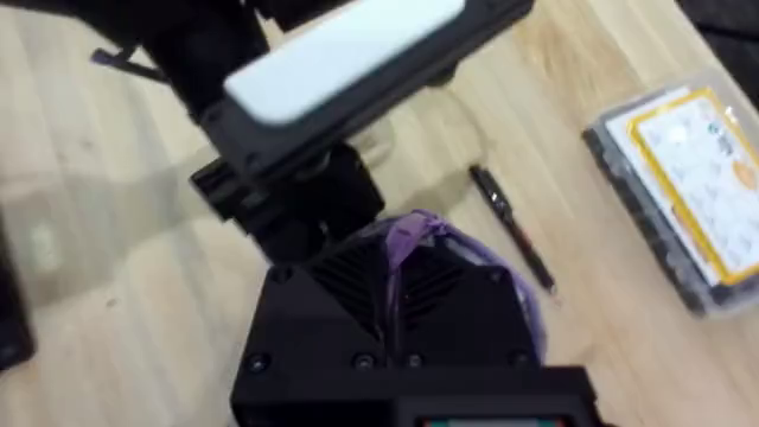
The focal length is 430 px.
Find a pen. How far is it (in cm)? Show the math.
Pixel: (489, 187)
Endpoints: (474, 165), (555, 291)
Size in the image = √((555 - 474)² + (291 - 165)²) = 150 px
Actual size ≈ 13.1 cm
Distance from the camera = focal length · actual size / size in the image = 430 · 13.1 / 150 = 37.6 cm
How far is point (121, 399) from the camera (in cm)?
35.2
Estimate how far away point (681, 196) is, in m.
0.367
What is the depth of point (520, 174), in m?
0.409
